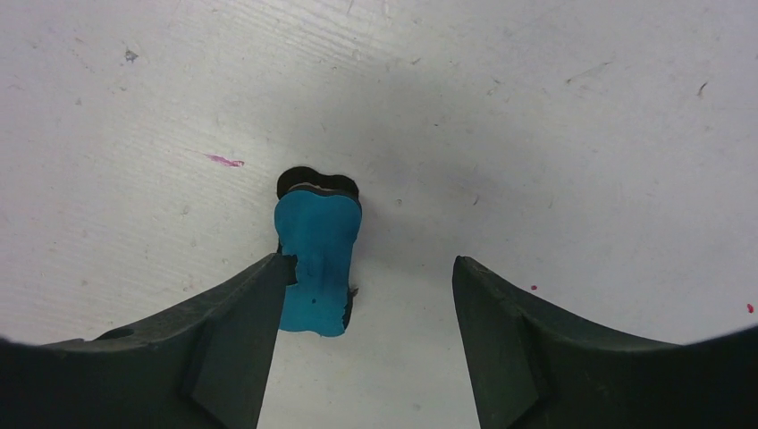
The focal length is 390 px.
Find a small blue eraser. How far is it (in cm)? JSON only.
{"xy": [315, 259], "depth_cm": 17.4}
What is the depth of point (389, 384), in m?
0.226
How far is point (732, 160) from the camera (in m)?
0.192
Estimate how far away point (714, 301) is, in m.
0.220
